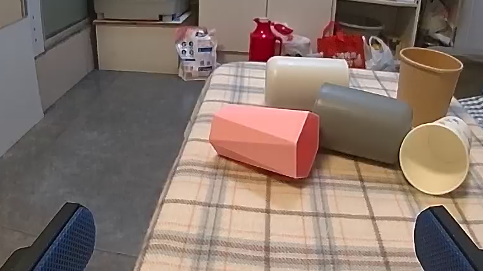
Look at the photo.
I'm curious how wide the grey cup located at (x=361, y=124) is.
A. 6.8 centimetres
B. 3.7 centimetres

A

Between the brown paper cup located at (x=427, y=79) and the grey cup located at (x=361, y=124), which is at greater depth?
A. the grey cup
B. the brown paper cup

B

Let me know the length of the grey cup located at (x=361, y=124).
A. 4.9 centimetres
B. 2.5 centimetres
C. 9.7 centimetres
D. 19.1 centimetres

C

